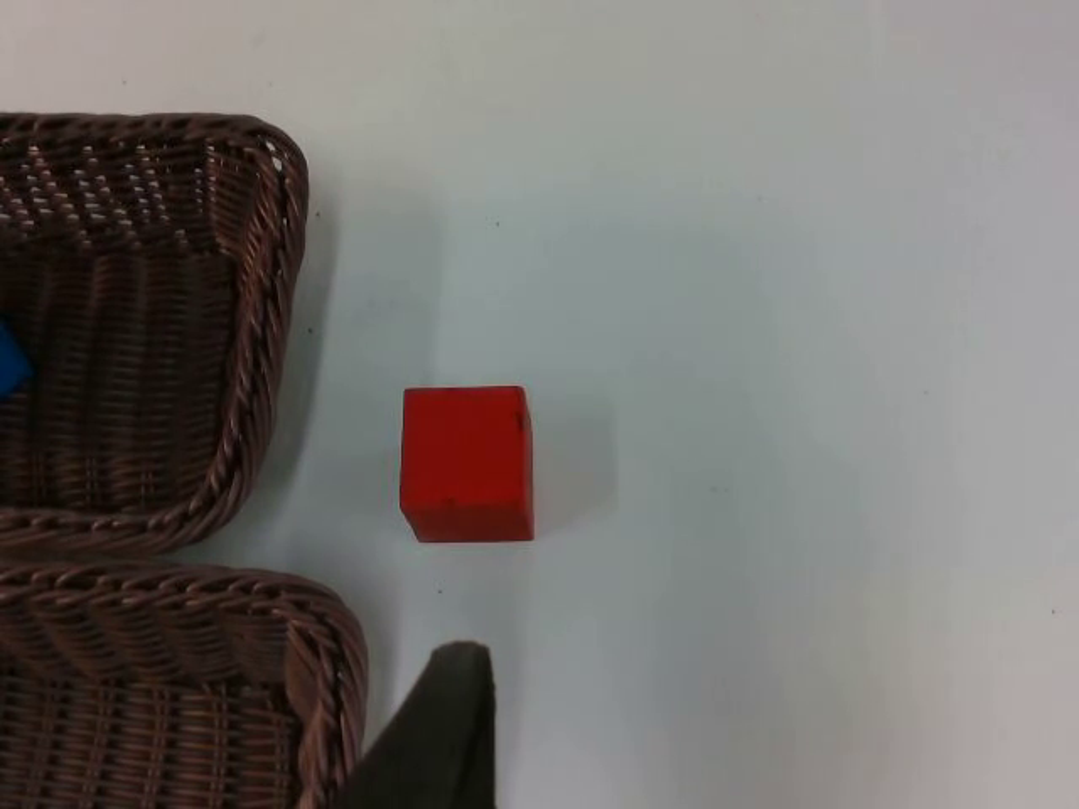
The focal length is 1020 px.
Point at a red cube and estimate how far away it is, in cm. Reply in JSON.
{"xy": [467, 464], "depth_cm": 39.0}
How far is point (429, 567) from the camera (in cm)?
42.6
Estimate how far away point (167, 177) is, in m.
0.454
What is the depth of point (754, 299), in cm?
46.9
